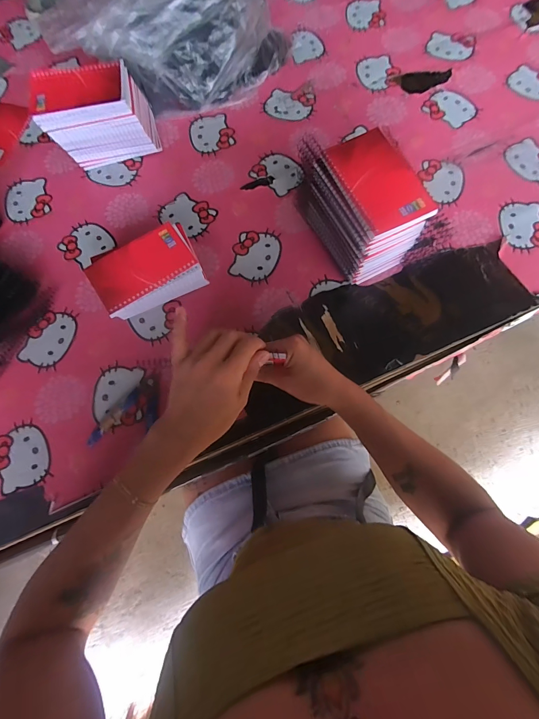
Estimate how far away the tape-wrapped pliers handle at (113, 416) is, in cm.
43.7
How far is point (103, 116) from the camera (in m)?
0.480
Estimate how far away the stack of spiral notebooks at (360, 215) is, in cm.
44.8
